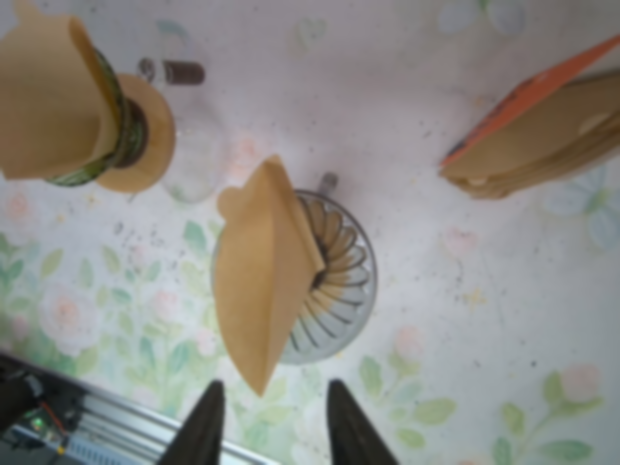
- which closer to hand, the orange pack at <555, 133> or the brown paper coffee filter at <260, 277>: brown paper coffee filter
